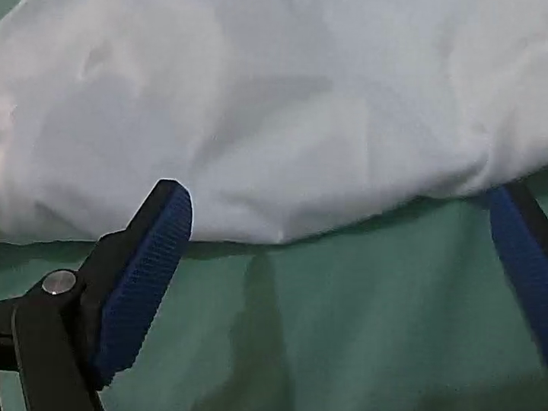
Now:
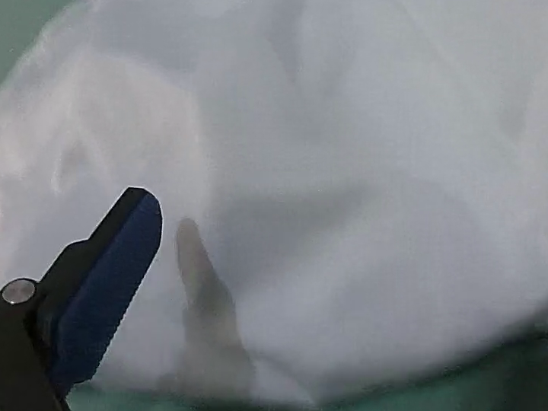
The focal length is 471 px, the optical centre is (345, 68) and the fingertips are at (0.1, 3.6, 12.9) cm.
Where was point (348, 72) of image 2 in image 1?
[326, 6]
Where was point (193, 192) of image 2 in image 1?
[202, 82]
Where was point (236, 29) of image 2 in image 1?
out of view
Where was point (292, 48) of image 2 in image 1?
out of view
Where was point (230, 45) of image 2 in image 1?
out of view
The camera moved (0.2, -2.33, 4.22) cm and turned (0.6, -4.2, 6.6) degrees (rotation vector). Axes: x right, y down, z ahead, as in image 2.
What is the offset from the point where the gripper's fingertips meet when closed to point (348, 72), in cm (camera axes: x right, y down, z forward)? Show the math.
In image 1: (326, 6)
Lens distortion: small
Without the rotation = (326, 6) rotated by (-0.6, 4.2, -6.6) degrees = (354, 12)
Parallax in y = 12 - 72 = -60 px
Pixels from centre = 12 - 68 = -56 px
Depth = (focal length · move down - pixels from centre · move ahead) / parallax = (471 · (-2.33) - (-56) · 4.22) / (-60) = (-1097.43 - (-236.32)) / (-60) = -861.11 / (-60) = 14.4 cm
Right of the camera = (x - centre x) · depth / focal length = (348 - 345) · 14.4 / 471 = 0.1 cm
Down from the camera = (y - centre y) · depth / focal length = (72 - 68) · 14.4 / 471 = 0.1 cm
From the fingertips = (right, down, depth) - fingertips = (0.1, 0.1, 14.4) - (0.1, 3.6, 12.9) = (0.0, -3.5, 1.5) cm
Is that point where the fingertips would close? no
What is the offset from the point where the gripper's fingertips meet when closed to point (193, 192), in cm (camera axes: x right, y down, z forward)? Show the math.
In image 1: (202, 82)
Lens distortion: too large to triangulate
Depth ≈ 13.4 cm
Right of the camera ≈ -4.6 cm
Down from the camera ≈ 3.8 cm
From the fingertips = (right, down, depth) - fingertips = (-4.6, 3.8, 13.4) - (0.1, 3.6, 12.9) = (-4.7, 0.2, 0.5) cm
Is that point where the fingertips would close? maybe
